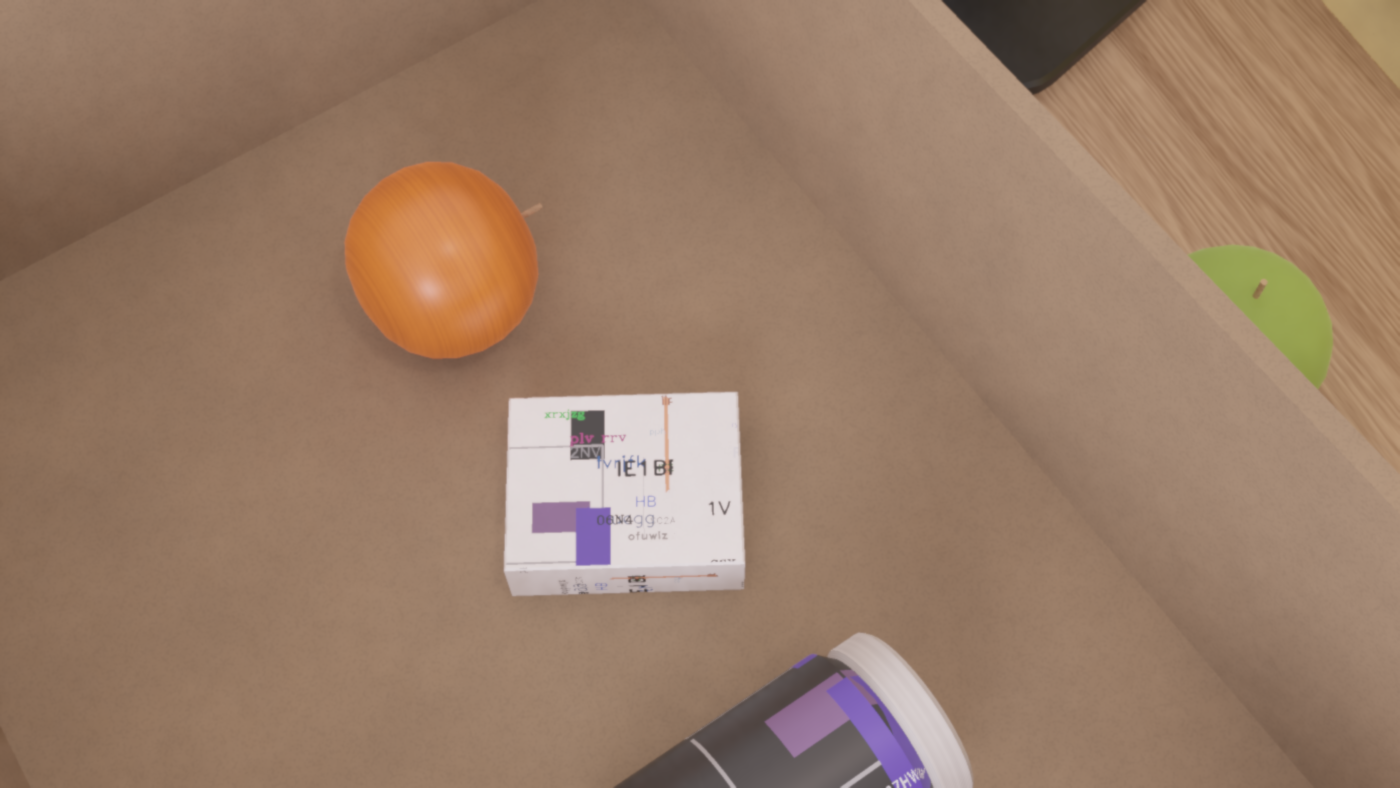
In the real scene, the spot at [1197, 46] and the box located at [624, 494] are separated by thirty-five centimetres, point to point.
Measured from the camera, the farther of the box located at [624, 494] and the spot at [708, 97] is the spot at [708, 97].
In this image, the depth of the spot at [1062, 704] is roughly fifty-nine centimetres.
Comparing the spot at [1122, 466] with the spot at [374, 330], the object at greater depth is the spot at [374, 330].
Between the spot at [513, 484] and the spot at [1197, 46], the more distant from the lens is the spot at [1197, 46].
